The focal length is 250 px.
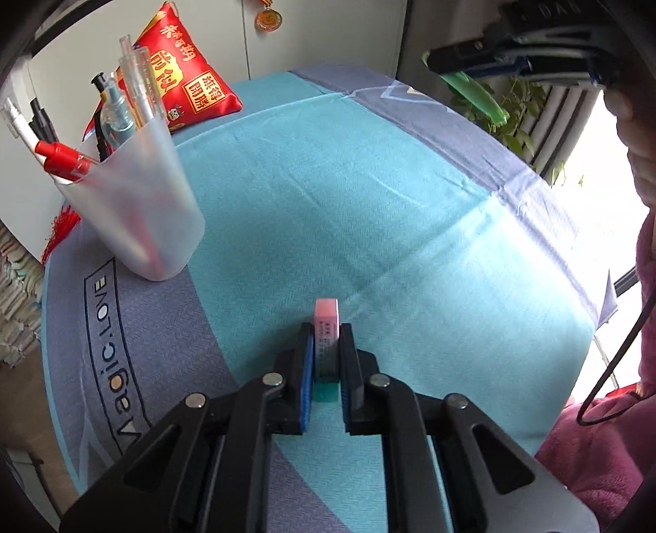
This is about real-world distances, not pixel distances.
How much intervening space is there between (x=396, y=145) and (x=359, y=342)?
0.20 metres

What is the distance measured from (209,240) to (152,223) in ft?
0.17

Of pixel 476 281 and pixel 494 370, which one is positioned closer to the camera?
pixel 494 370

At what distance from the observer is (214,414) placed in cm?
6.5

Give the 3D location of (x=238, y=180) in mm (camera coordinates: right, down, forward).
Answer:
(-77, -74, 194)

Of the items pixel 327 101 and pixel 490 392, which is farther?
pixel 327 101

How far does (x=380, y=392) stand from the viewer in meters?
0.07

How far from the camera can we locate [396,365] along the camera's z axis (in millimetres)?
124

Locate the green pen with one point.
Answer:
[476,96]

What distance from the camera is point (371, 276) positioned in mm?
150

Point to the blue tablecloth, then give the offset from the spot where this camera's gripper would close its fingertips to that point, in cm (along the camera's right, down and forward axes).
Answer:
(369, 205), offset (3.0, -8.1, 5.1)

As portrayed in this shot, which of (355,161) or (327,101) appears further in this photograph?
(327,101)

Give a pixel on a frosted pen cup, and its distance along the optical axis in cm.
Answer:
(135, 213), 9.8 cm

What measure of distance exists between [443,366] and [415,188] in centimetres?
14.1

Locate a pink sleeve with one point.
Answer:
(615,431)

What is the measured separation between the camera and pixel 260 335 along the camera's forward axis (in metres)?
0.13

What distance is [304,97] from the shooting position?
11.22 inches

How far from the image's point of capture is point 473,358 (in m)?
0.12

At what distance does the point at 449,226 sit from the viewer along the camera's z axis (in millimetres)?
174

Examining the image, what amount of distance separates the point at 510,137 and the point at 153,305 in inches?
30.66

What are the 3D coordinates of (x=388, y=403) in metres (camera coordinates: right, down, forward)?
(0.018, 0.042, 0.068)
